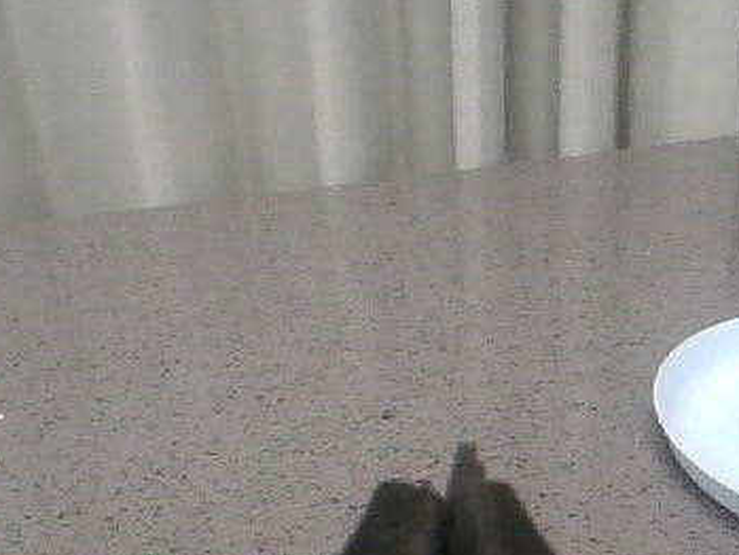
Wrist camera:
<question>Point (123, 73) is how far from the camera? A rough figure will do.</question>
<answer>The distance from the camera to point (123, 73) is 0.75 m.</answer>
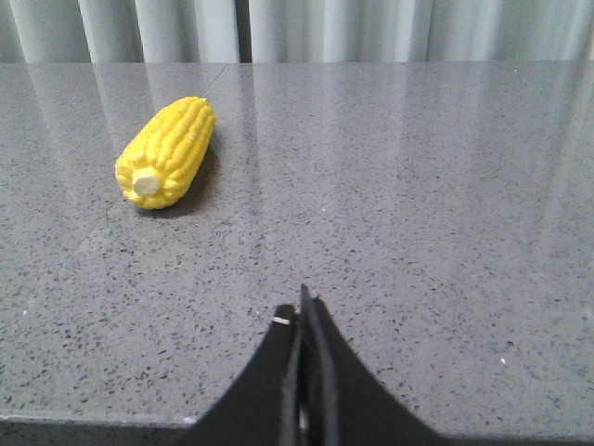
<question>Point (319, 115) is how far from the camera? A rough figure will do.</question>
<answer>The distance from the camera to point (319, 115) is 0.49 m.</answer>
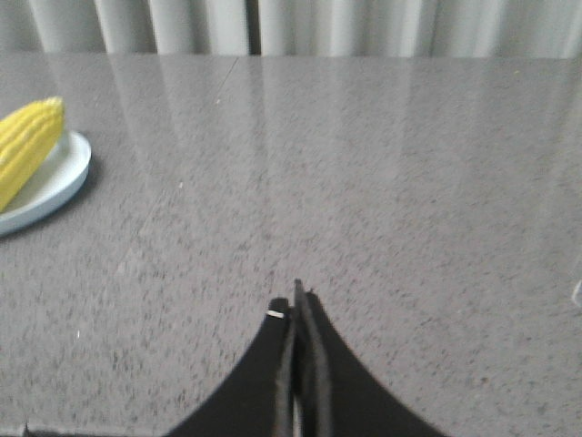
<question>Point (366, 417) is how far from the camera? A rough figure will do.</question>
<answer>The distance from the camera to point (366, 417) is 0.06 m.</answer>
